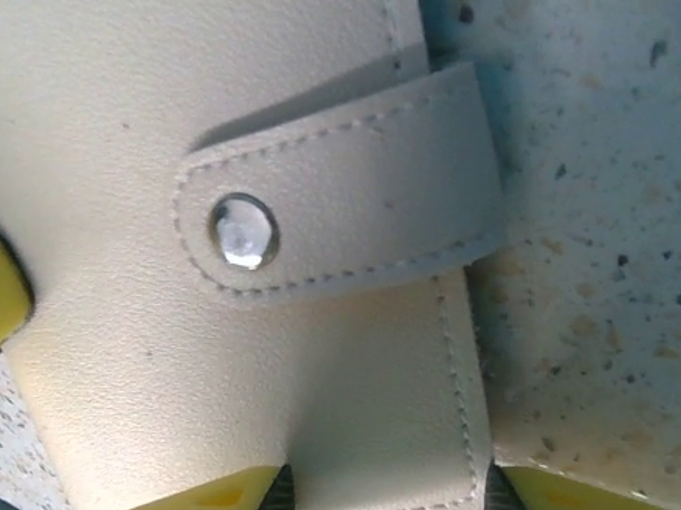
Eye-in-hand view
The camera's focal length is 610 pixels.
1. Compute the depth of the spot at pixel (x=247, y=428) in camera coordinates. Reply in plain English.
The distance between the lens and the spot at pixel (x=247, y=428) is 92 mm.
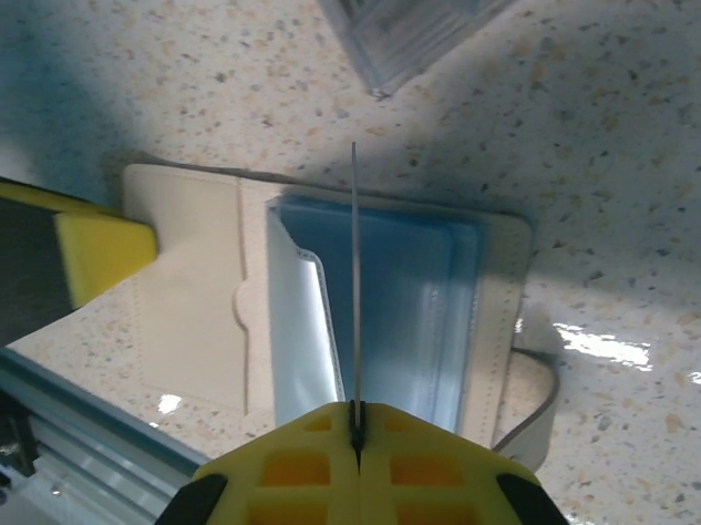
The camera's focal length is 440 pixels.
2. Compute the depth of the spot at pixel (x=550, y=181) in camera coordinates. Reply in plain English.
The distance between the lens and the spot at pixel (x=550, y=181) is 113 mm.
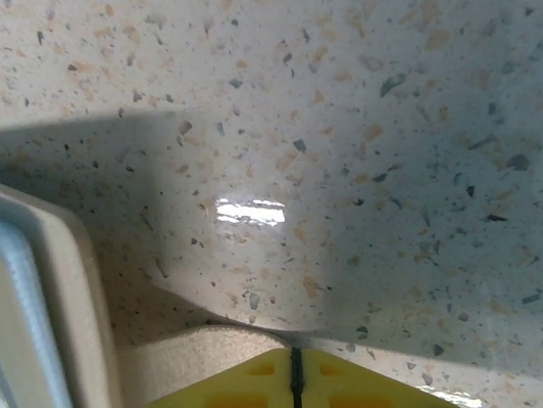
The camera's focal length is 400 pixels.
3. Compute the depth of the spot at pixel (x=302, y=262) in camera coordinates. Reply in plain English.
The distance between the lens and the spot at pixel (x=302, y=262) is 94 mm.
